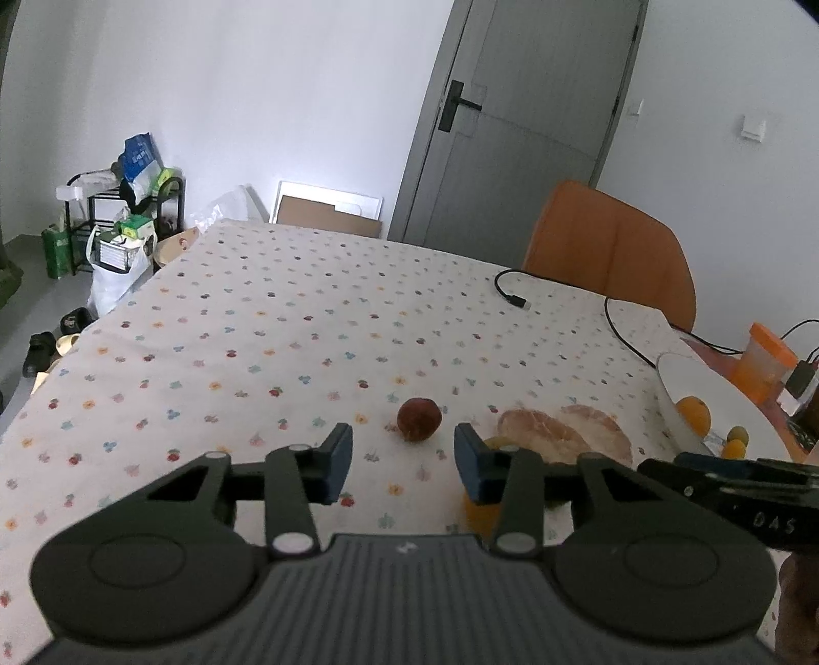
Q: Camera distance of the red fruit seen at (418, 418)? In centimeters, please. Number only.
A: 20.1
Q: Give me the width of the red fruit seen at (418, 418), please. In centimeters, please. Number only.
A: 2.5
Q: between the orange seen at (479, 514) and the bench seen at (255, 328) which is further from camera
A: bench
